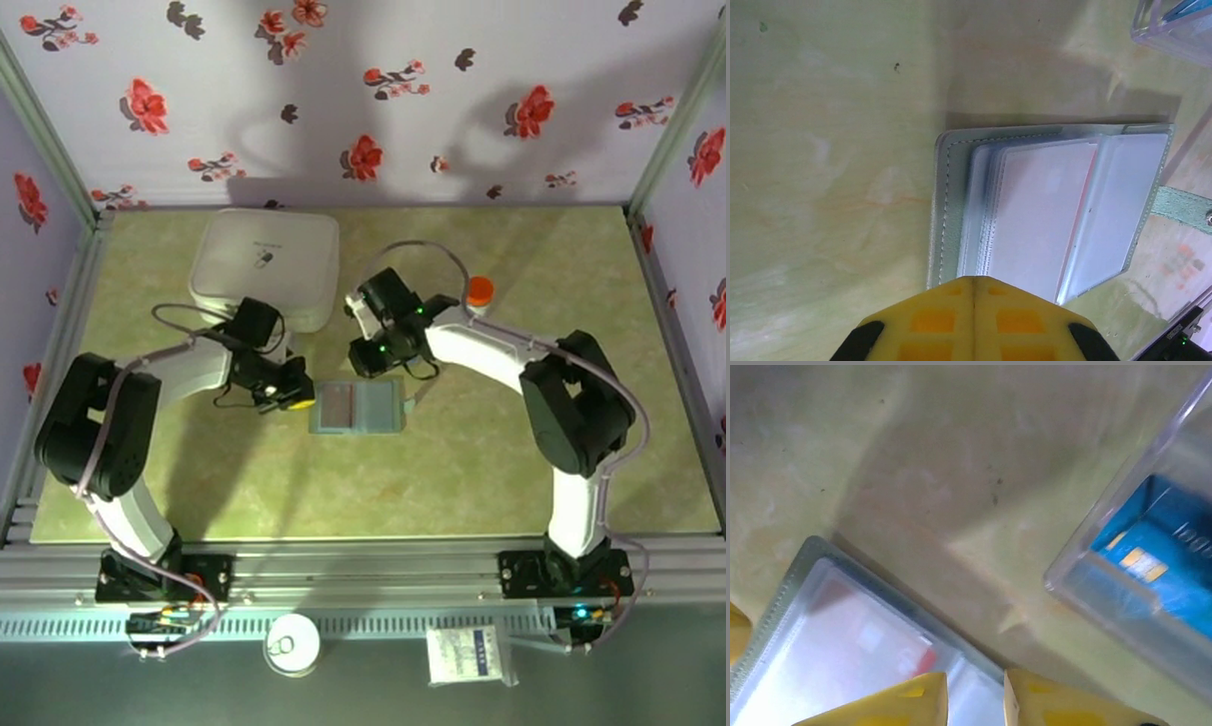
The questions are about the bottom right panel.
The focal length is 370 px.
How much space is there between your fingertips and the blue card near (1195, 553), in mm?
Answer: 68
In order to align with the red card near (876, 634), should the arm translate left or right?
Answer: left
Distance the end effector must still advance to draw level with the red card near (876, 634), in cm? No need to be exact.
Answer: 5
